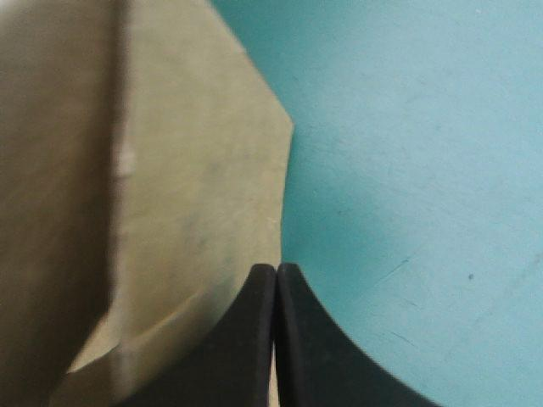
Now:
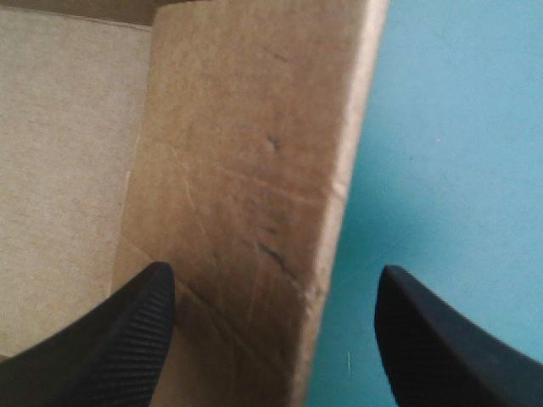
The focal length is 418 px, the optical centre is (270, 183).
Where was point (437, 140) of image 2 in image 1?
[482, 15]
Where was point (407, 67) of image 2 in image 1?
out of view
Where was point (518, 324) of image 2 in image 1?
[522, 149]
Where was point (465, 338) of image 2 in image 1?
on the gripper
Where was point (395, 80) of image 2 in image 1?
out of view
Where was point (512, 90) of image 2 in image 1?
out of view
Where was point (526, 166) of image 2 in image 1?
[541, 39]
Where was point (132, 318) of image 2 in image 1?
on the gripper
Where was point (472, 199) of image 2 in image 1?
[501, 58]
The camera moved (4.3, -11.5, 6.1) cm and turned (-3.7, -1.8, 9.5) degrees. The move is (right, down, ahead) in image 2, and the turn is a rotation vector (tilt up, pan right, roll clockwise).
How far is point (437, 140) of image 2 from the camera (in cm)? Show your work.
Match in image 1: (482, 15)
Lens distortion: small
With the camera's turn undone = (482, 15) rotated by (3.7, 1.8, -9.5) degrees = (471, -56)
Disparity in y = -56 − 140 = -196 px
Pixels from centre = -56 − 183 = -239 px
Depth = (focal length × move down − pixels from centre × move ahead) ÷ disparity = (418 × (-11.5) − (-239) × 6.1) ÷ (-196) = (-4807 − (-1457.9)) ÷ (-196) = -3349.1 ÷ (-196) = 17.1 cm
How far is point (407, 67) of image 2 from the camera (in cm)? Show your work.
Match in image 1: out of view, so can't triangulate
Depth by eye ≈ 17.4 cm
